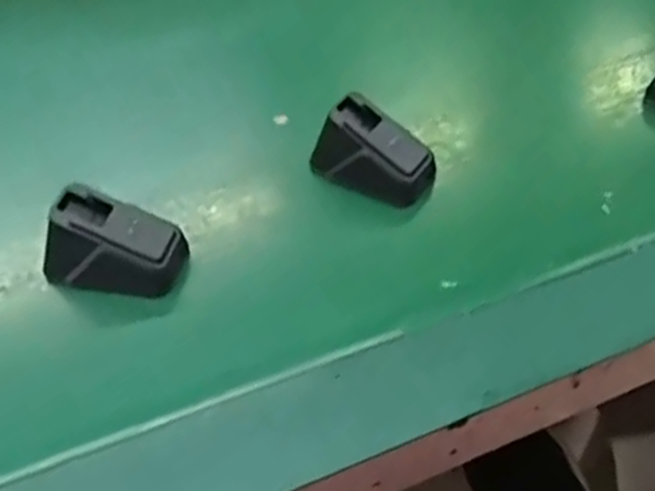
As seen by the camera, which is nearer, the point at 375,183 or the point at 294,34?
the point at 375,183

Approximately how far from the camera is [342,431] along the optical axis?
0.388m

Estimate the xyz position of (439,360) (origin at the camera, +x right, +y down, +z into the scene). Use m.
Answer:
(0.054, 0.055, 0.401)

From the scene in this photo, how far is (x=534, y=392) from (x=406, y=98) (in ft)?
3.561

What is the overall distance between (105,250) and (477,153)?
1.134 metres

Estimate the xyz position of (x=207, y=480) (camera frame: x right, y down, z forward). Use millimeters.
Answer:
(-53, 105, 375)

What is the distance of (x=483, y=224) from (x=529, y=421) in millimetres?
1185

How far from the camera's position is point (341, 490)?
0.400 metres

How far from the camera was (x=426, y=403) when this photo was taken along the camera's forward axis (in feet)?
1.269

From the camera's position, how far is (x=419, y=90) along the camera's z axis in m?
1.418

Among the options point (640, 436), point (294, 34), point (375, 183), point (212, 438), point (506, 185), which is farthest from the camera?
point (506, 185)

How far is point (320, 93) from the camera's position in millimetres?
1412

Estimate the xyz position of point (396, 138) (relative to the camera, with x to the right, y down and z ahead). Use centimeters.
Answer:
(4.0, -6.1, 47.8)

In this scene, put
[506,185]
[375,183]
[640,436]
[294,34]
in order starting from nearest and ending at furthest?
[375,183]
[640,436]
[294,34]
[506,185]

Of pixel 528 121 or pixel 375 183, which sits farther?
pixel 528 121

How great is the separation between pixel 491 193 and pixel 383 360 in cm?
118.0

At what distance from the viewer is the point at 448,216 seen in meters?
1.574

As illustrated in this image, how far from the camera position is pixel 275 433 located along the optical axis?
1.269 ft

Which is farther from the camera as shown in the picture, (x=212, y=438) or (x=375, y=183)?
(x=375, y=183)

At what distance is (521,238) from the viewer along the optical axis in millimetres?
1565

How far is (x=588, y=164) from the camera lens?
141.1 centimetres

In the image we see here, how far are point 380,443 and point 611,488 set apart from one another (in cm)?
84.3

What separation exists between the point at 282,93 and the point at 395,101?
194mm
